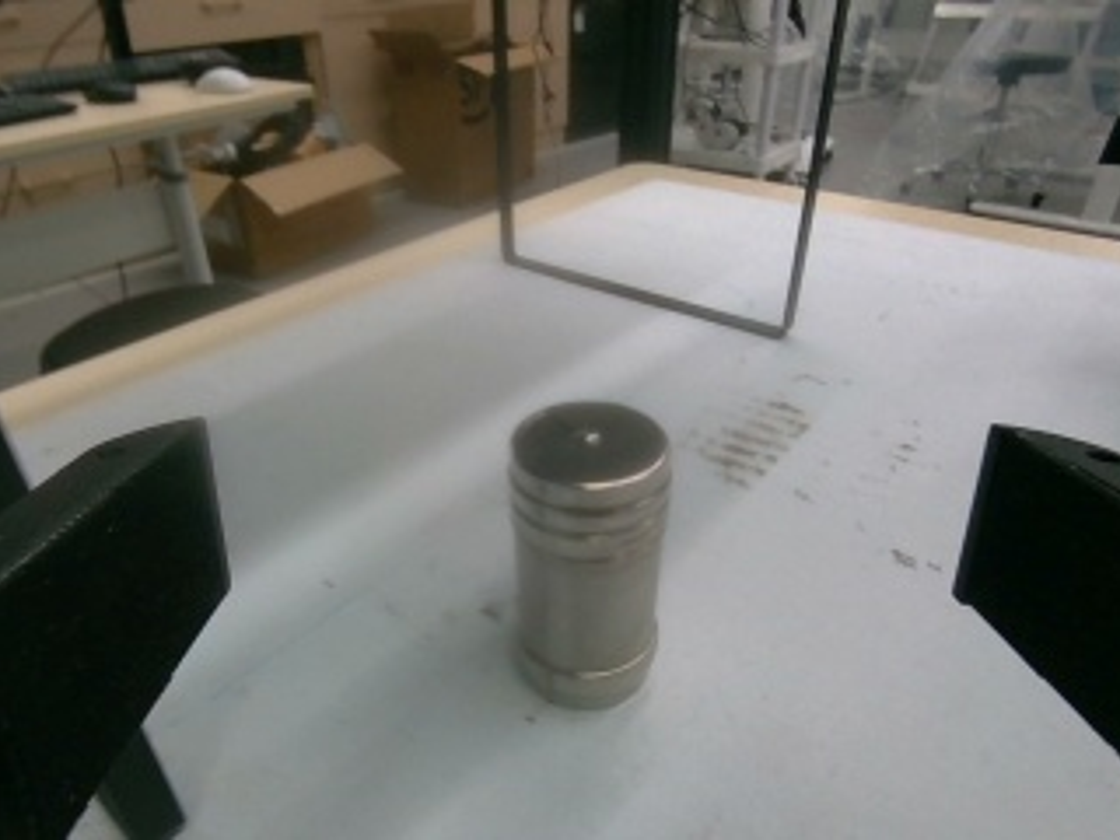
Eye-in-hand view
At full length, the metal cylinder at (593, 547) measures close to 3 in.
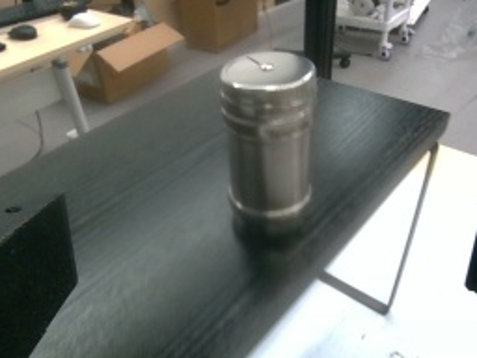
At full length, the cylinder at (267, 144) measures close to 3 in.
